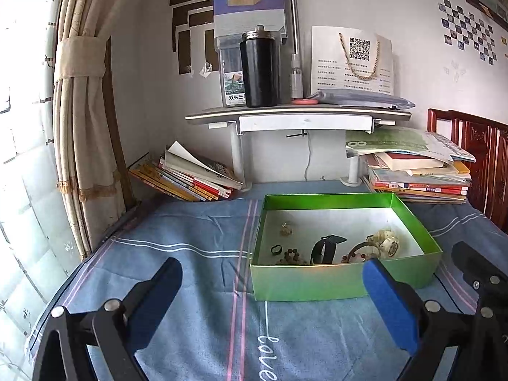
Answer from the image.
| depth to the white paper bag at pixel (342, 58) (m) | 0.462 |
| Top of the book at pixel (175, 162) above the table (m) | 0.142 |
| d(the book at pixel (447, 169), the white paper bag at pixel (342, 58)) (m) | 0.393 |
